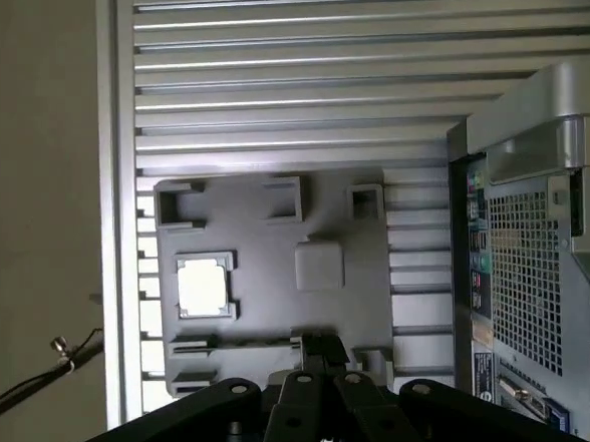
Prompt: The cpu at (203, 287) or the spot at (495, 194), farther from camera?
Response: The cpu at (203, 287), I'd say.

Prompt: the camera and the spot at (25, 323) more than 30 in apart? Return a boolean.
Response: True

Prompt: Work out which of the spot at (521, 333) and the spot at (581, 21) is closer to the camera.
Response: The spot at (521, 333), I think.

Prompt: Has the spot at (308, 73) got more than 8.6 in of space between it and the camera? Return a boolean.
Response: True

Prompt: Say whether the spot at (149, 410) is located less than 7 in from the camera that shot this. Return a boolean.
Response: False

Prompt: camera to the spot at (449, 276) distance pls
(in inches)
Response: That's 14.6 in.

